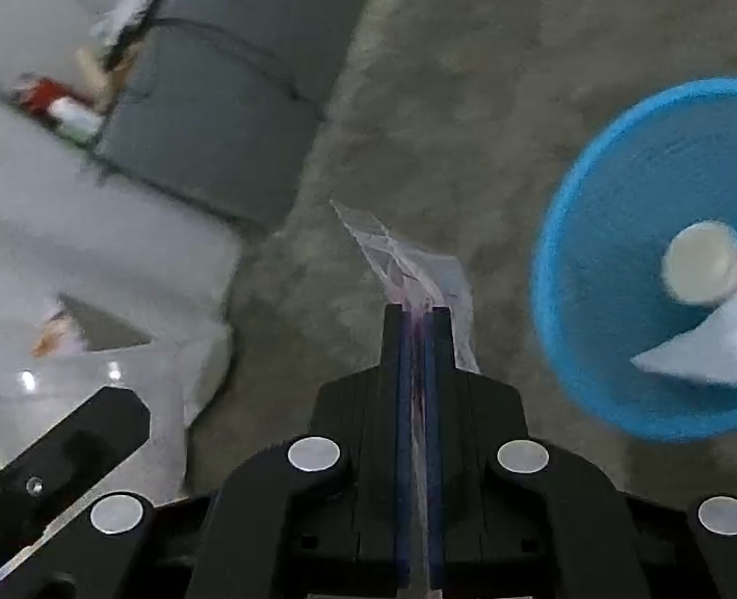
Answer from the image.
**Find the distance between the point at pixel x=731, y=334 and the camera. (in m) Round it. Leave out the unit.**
0.44

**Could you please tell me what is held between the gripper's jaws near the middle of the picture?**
It is a crumpled piece of clear plastic, which looks like a bag or wrapper.

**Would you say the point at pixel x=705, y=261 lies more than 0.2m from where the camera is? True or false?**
True.

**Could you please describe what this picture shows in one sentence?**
A black gripper holds a piece of clear plastic above a grey floor, with a blue basket containing whitish items on the right and some pale and dark grey objects on the left.

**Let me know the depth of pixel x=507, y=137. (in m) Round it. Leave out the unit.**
0.84

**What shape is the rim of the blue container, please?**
Round.

